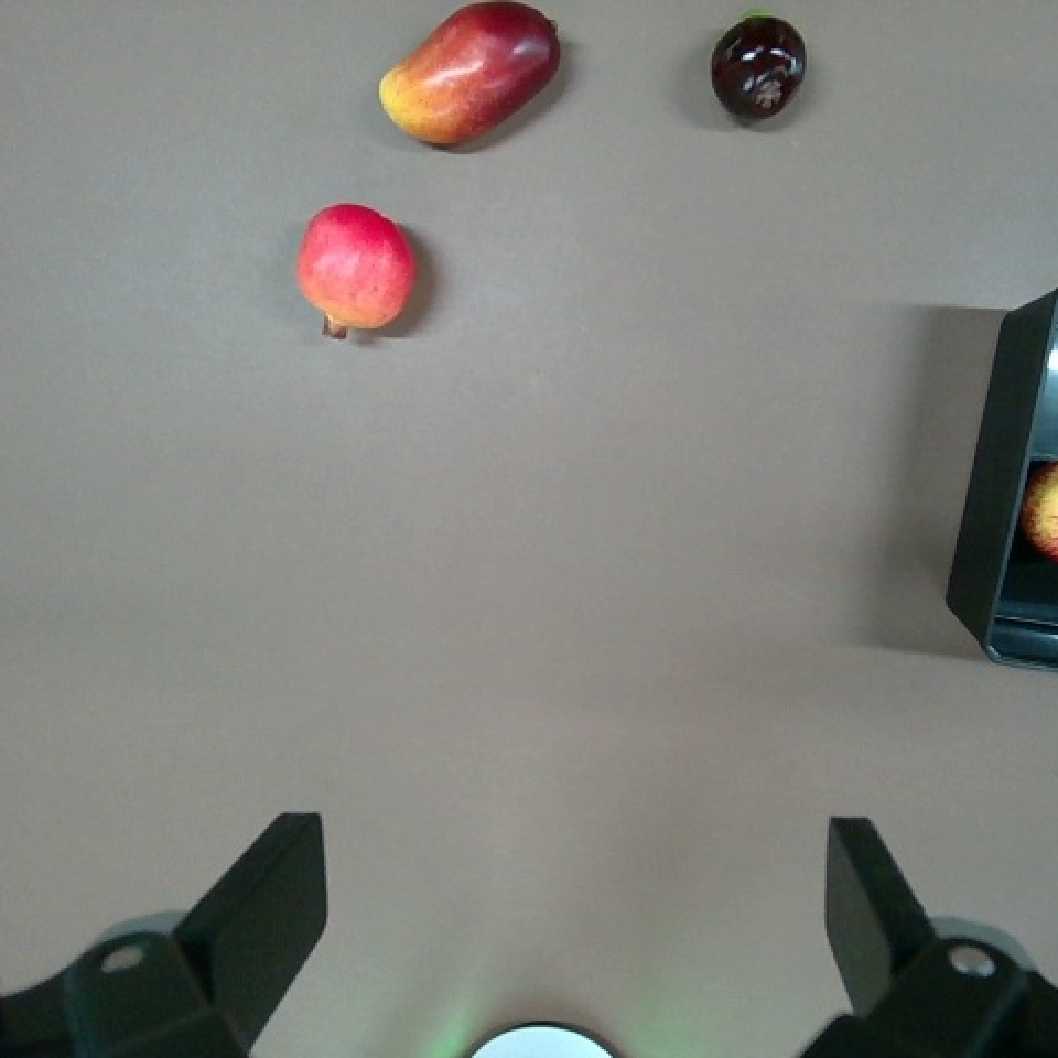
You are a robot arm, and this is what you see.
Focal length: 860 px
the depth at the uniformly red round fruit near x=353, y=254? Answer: roughly 54.2 centimeters
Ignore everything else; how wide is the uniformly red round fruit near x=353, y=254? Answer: roughly 7.5 centimeters
